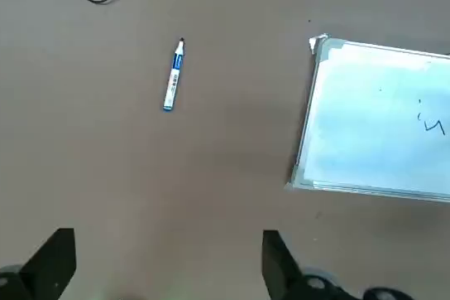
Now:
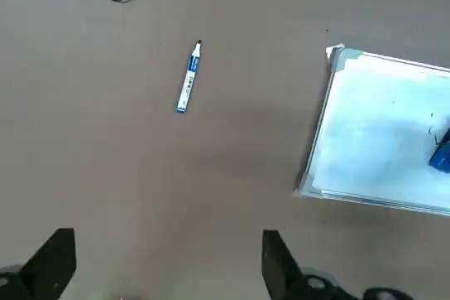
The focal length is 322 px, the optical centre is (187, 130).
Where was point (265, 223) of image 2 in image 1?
[261, 220]
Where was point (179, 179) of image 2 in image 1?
[170, 177]
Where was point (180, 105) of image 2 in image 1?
[167, 104]
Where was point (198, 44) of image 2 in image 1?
[181, 42]
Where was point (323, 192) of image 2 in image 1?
[314, 184]
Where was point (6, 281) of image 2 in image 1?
on the gripper
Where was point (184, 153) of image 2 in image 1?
[173, 151]
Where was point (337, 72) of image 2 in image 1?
[321, 62]
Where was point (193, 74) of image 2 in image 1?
[177, 72]
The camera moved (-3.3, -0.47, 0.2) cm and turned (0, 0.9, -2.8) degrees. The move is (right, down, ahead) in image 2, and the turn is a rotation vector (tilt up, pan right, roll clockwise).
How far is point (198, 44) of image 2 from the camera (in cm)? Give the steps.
Match in image 1: (181, 42)
Lens distortion: small
Corrected for the turn = (181, 42) rotated by (0, -0.9, 2.8) degrees = (180, 42)
Disparity in x = 180 - 198 = -18 px
Pixels from centre = 180 - 187 = -7 px
Depth = (focal length * move right - pixels from centre * move ahead) / disparity = (322 * (-3.3) - (-7) * 0.2) / (-18) = (-1062.6 - (-1.4)) / (-18) = -1061.2 / (-18) = 59.0 cm
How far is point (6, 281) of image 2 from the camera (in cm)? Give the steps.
Match in image 1: it moves with the camera, so can't triangulate
Depth by eye: about 9.7 cm
